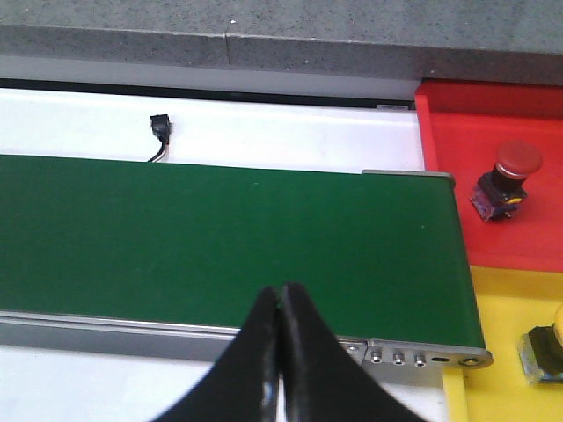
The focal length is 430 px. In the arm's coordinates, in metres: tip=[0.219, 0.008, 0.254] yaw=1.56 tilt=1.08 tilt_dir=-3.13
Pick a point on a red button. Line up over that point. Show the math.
Red button: pixel (519, 157)
Where the gripper would land: below the image
Error right in the image: about 0.195 m
Error up in the image: about 0.221 m
Image right, in the arm's axes = (cos(yaw), sin(yaw)) = (cos(1.56), sin(1.56)) = (0.011, 1.000)
Image up, in the arm's axes = (-sin(yaw), cos(yaw)) = (-1.000, 0.011)
Move = error right * image right + error up * image up = 0.195 * (0.011, 1.000) + 0.221 * (-1.000, 0.011) = (-0.219, 0.197) m
New position = tip + move = (0.219, 0.008) + (-0.219, 0.197) = (0.000, 0.205) m
Length of the move = sqrt((-0.219)^2 + 0.197^2) = 0.295 m
Already lined up (within 0.02 m)? 0.295 >= 0.02, so no
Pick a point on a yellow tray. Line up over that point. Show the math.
Yellow tray: pixel (516, 299)
Where the gripper would land: below the image
Error right in the image: about 0.187 m
Error up in the image: about 0.130 m
Image right, in the arm's axes = (cos(yaw), sin(yaw)) = (cos(1.56), sin(1.56)) = (0.011, 1.000)
Image up, in the arm's axes = (-sin(yaw), cos(yaw)) = (-1.000, 0.011)
Move = error right * image right + error up * image up = 0.187 * (0.011, 1.000) + 0.130 * (-1.000, 0.011) = (-0.128, 0.188) m
New position = tip + move = (0.219, 0.008) + (-0.128, 0.188) = (0.091, 0.196) m
Length of the move = sqrt((-0.128)^2 + 0.188^2) = 0.227 m
Already lined up (within 0.02 m)? 0.227 >= 0.02, so no
